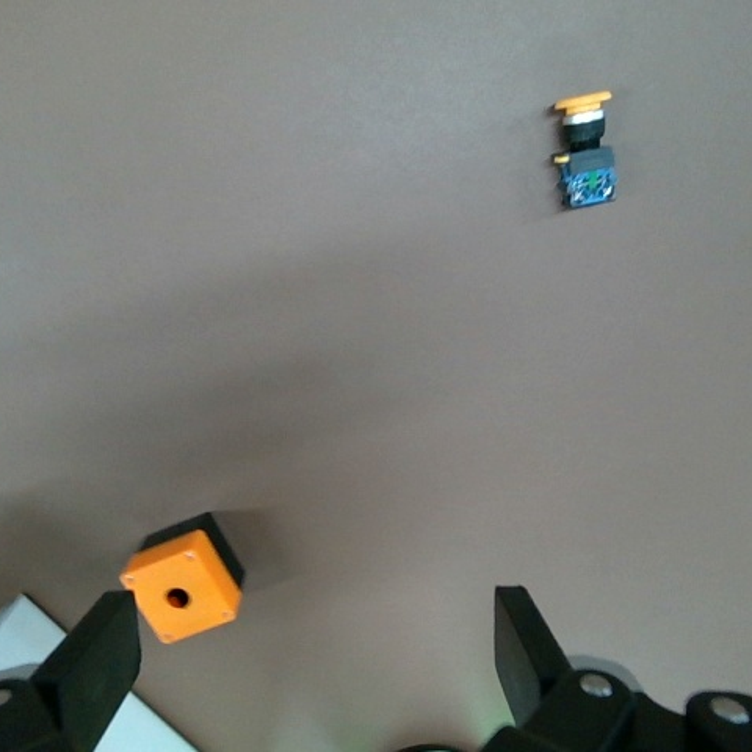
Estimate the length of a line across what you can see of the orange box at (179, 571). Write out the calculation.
Physical size: about 9.5 cm
Opposite edges: (158, 533), (210, 626)
Size in pixels = sqrt((210 - 158)^2 + (626 - 533)^2) = 107 px
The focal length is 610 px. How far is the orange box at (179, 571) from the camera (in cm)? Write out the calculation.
Depth = focal length * physical size / size in pixels = 610 * 9.5 / 107 = 54.2 cm
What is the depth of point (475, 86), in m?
0.448
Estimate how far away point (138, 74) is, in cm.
44.7
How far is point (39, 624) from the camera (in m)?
0.583
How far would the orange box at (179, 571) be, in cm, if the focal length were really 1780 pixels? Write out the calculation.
Depth = focal length * physical size / size in pixels = 1780 * 9.5 / 107 = 158.0 cm
